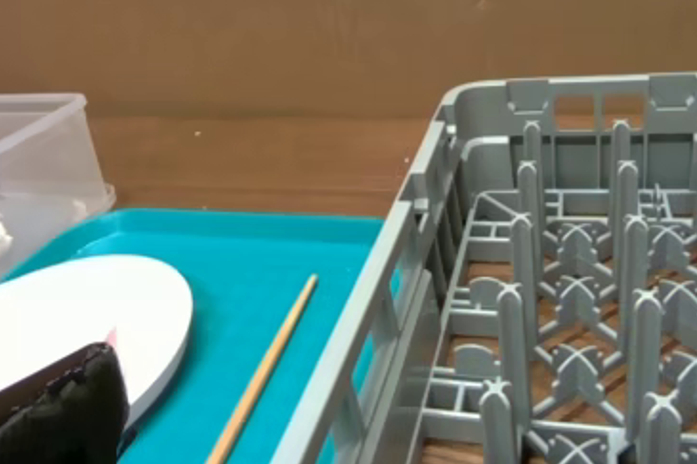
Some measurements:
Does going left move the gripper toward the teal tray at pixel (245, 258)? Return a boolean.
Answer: true
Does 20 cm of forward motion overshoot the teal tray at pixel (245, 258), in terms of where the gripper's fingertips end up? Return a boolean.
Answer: false
